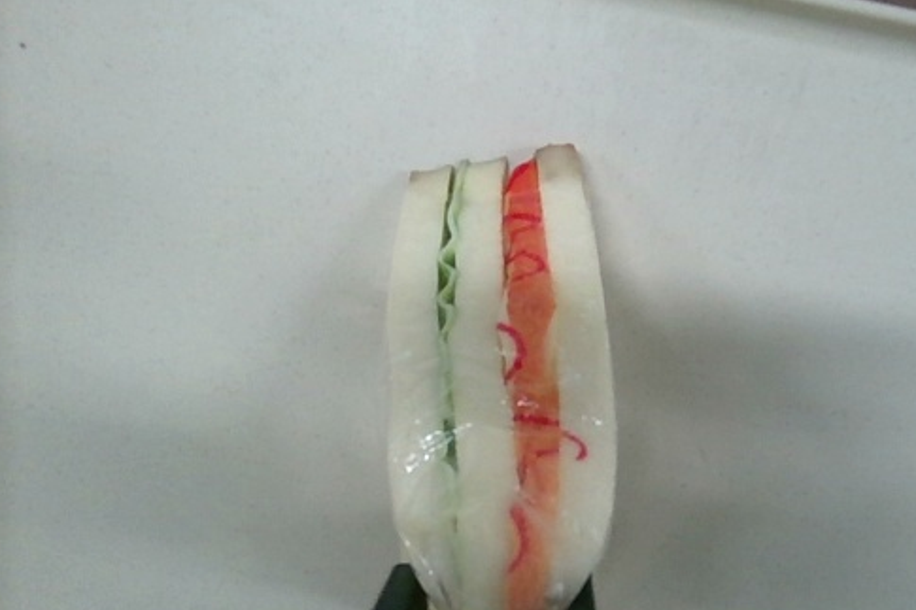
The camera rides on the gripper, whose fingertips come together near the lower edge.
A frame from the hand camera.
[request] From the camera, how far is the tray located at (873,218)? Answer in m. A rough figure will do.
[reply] Maybe 0.20m.
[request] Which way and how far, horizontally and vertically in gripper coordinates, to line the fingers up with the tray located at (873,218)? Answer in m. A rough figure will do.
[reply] It's 0.10m right and 0.09m up.
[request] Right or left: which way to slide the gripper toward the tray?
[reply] Right, judging by the image.
